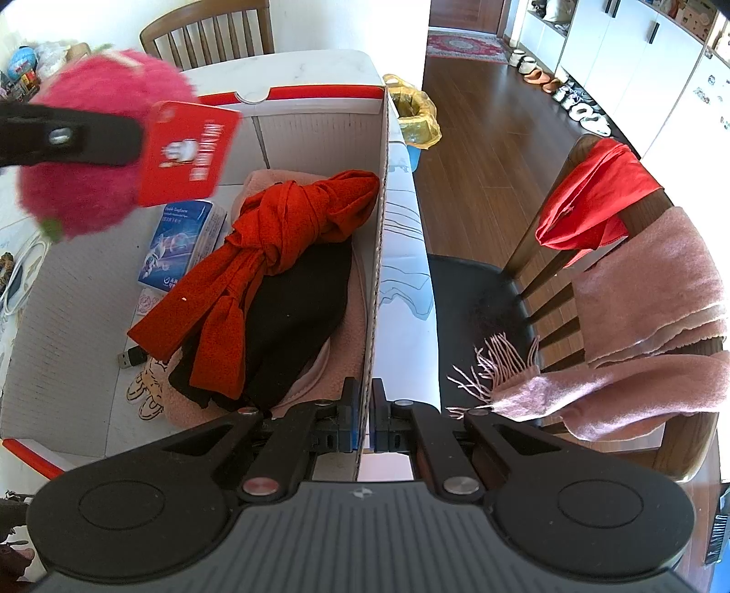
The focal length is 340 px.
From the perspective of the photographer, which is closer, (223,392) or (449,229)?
(223,392)

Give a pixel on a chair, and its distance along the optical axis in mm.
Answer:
(484, 310), 568 mm

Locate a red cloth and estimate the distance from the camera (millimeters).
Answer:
(589, 201), 353 millimeters

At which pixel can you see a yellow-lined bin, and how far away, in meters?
[418, 119], 1.019 meters

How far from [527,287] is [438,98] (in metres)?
1.458

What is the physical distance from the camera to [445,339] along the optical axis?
542 mm

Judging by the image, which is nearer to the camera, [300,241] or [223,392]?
[223,392]

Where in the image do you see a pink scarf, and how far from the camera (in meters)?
[648,292], 0.281 meters

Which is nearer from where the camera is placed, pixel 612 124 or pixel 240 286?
pixel 240 286

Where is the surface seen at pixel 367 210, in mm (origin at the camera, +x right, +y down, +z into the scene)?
(4, -62, 221)

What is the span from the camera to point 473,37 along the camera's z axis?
2.020m

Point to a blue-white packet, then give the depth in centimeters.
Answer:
[183,242], 22.0 centimeters

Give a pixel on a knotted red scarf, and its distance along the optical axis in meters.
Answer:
[292,228], 0.183 meters

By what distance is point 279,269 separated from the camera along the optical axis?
0.188 m

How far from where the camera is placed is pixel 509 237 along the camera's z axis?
1.154 metres

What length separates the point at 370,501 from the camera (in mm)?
50

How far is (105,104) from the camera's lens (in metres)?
0.077

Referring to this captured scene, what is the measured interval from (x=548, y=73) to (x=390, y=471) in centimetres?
261.8

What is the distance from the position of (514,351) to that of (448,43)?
2500mm

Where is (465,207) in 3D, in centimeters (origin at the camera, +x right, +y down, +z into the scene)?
(39.0, -36.4, 121.1)

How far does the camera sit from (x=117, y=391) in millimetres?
211

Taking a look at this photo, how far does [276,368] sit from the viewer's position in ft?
0.593

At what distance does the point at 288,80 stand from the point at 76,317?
1.295 feet
